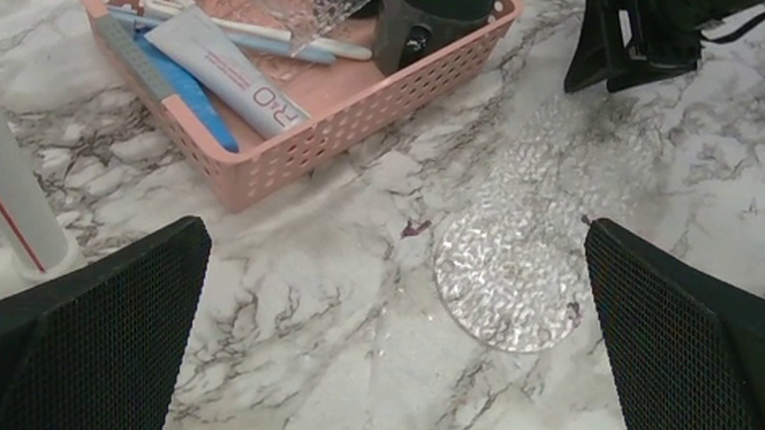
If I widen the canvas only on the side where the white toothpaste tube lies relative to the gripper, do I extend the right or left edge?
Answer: left
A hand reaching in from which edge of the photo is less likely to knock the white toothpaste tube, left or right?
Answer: right
